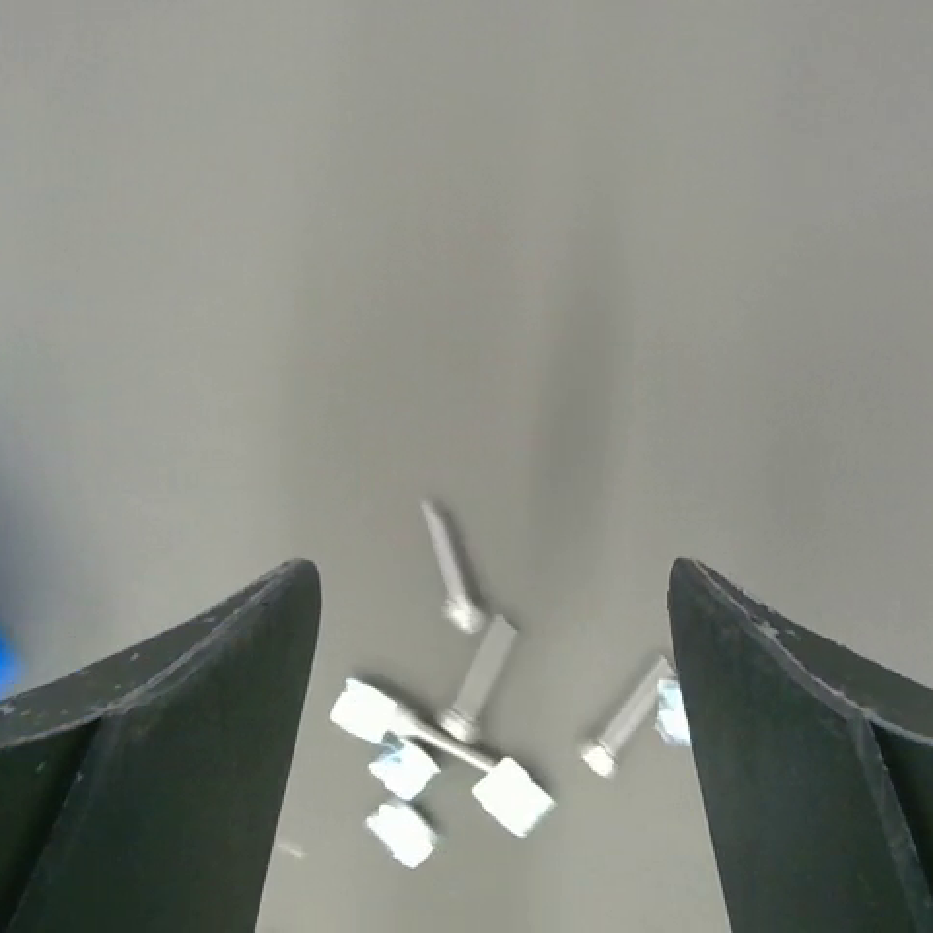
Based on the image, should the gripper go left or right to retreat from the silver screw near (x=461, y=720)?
right
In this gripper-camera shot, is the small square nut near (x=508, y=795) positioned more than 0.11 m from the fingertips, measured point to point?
yes
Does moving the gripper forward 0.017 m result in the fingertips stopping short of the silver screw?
yes
